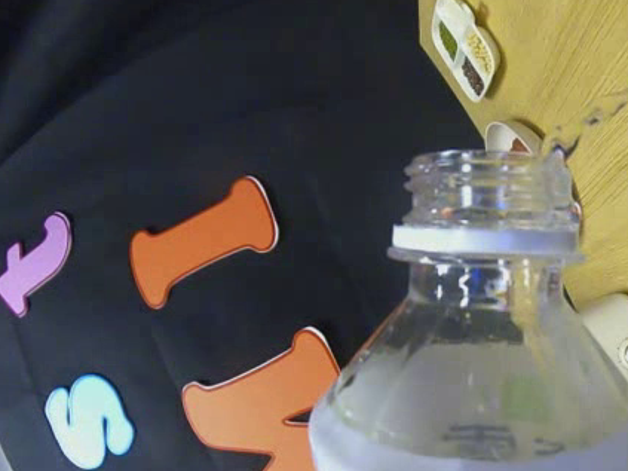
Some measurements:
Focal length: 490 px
Give me the range from the camera to the spot at (216,217). Use meters. Answer in JSON.

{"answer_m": 0.852}

Give me the range from the camera to the spot at (407,135). Use meters. Answer in JSON.

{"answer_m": 0.777}

Give me the range from the camera to the spot at (526,394). Use meters. Answer in JSON.

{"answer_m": 0.061}

Give me the range from the camera to the spot at (573,384). Use meters. Answer in JSON.

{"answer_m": 0.062}

Give me the range from the camera to the spot at (380,467). Use meters. Answer in JSON.

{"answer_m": 0.061}

Give me the range from the camera to the spot at (86,195). Use meters. Answer in JSON.

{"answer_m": 0.988}

